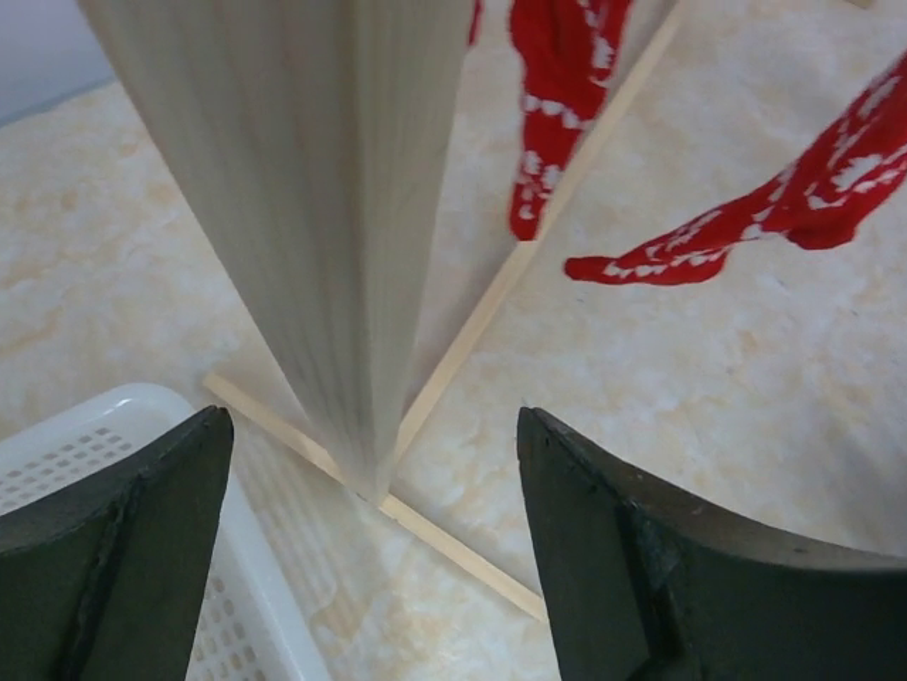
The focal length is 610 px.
- hand lateral shift for the basket at [29, 467]: left: 7.5 inches
- fingertip plane to the basket at [29, 467]: 3.2 inches
